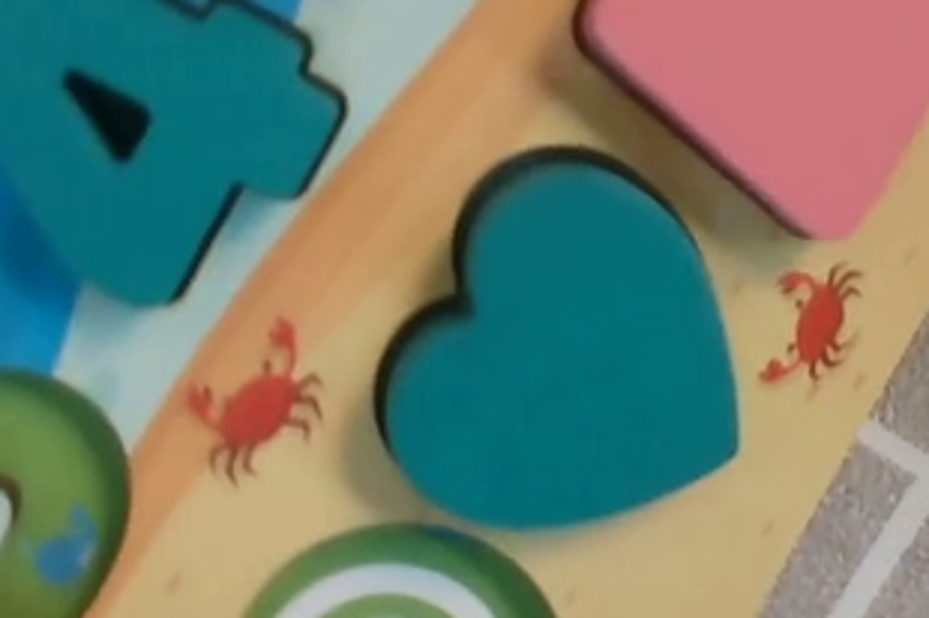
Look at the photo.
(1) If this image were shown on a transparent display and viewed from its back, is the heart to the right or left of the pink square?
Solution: Right
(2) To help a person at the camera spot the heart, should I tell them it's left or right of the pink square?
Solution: Left
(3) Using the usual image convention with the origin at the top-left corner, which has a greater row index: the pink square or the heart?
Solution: The heart
